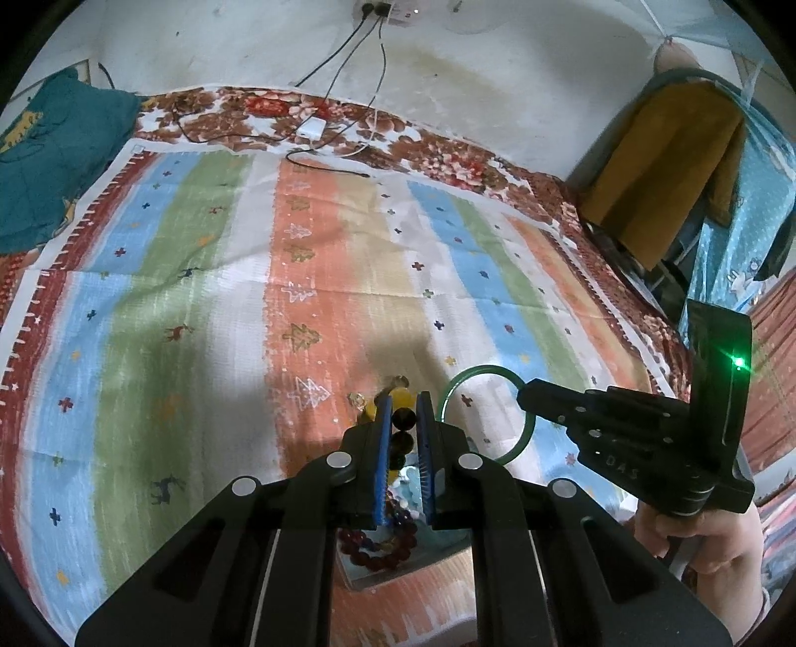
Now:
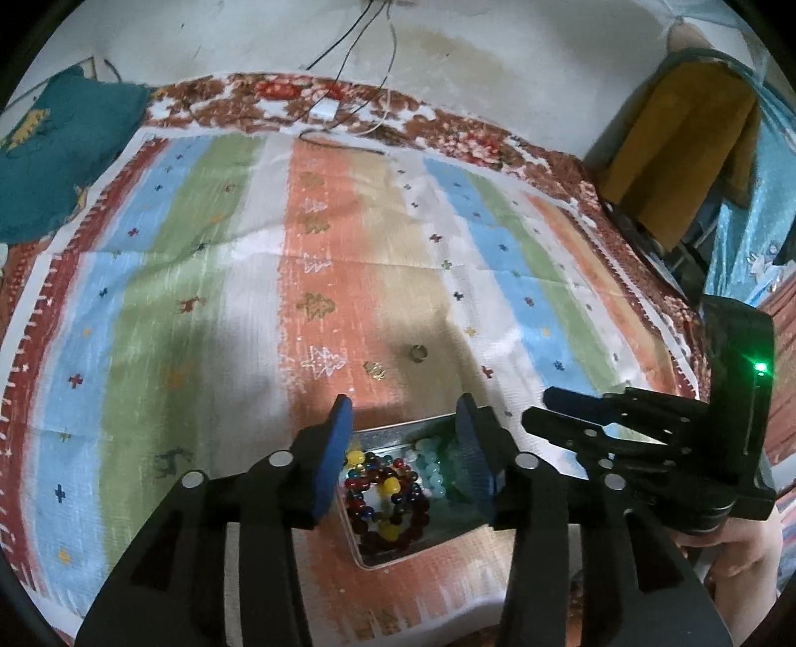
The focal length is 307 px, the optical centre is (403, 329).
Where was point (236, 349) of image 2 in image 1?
[224, 380]
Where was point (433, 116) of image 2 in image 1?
[419, 137]
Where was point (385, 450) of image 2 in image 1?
hidden
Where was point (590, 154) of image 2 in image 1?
[573, 175]
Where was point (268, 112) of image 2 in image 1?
[256, 129]
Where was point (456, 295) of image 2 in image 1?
[437, 324]
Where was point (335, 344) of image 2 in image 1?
[319, 376]
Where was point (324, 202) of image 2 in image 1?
[309, 228]
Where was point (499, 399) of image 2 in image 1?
[478, 427]
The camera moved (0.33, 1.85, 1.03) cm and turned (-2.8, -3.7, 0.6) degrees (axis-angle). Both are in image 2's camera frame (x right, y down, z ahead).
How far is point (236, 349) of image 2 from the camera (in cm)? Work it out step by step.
In image 1: (224, 380)
Lens distortion: too large to triangulate
Depth: about 25.8 cm
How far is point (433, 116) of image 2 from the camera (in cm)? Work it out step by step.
In image 1: (419, 137)
Lens distortion: too large to triangulate
Depth: about 80.9 cm
